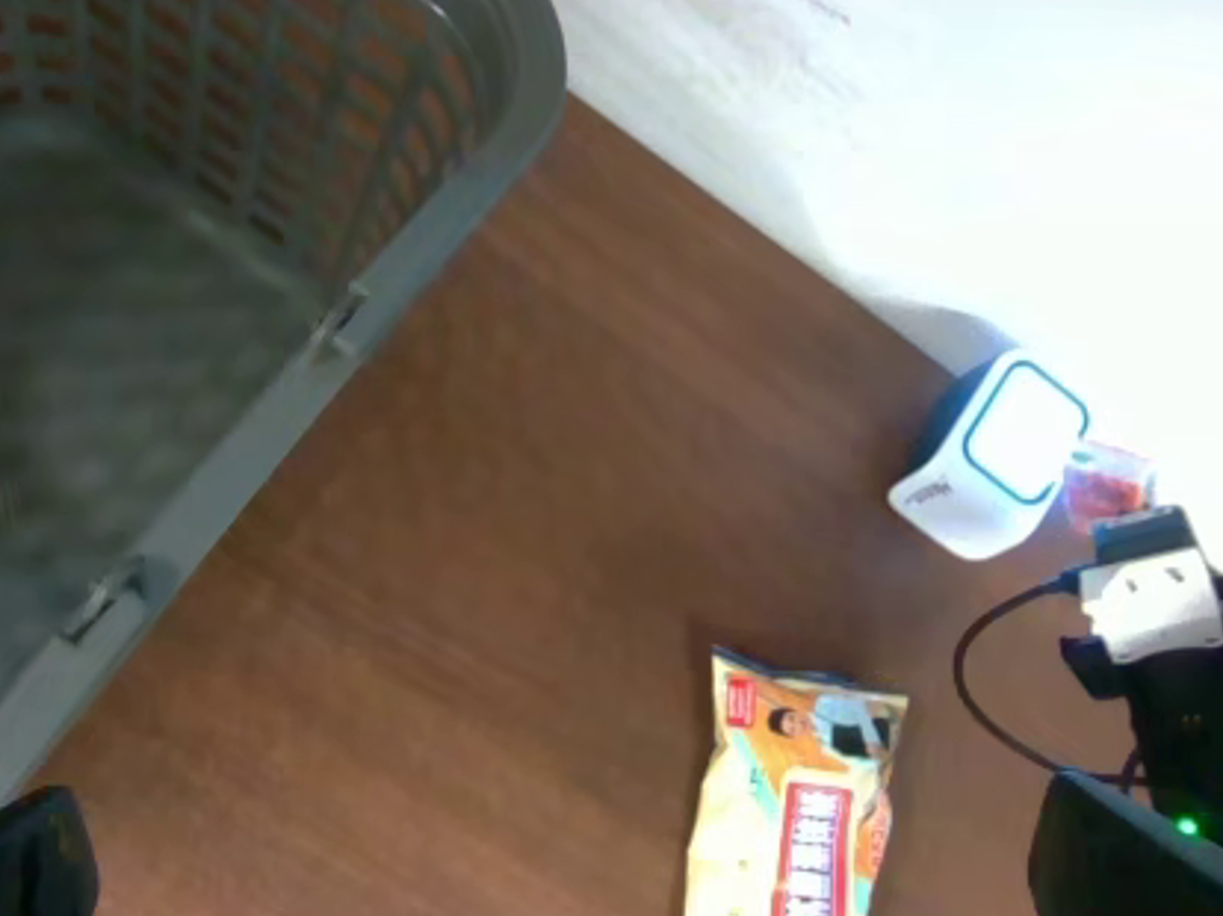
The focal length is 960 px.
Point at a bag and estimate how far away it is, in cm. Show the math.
Pixel: (793, 799)
Opposite edges: (692, 837), (883, 849)
Size in pixels = √((883 - 692)² + (849 - 837)²) = 191 px
Physical size ≈ 11.7 cm
Distance from the camera = focal length · physical size / size in pixels = 960 · 11.7 / 191 = 58.8 cm
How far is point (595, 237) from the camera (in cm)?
67.3
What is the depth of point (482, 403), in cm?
60.7
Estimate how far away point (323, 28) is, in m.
0.408
